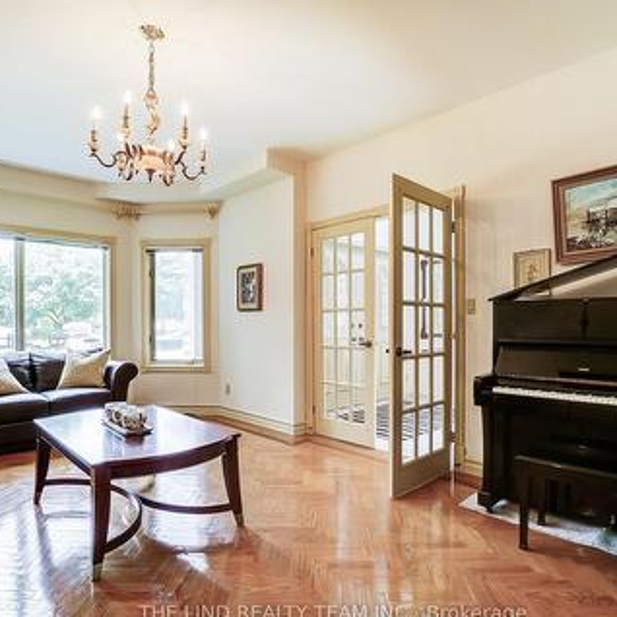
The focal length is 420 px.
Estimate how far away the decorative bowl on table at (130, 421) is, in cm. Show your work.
Endpoints: (103, 419), (150, 419)
Real size ~ 26.0 cm
Size in the image = 150 - 103 = 47 px
Distance = focal length * real size / size in the image = 420 * 26.0 / 47 = 232.3 cm
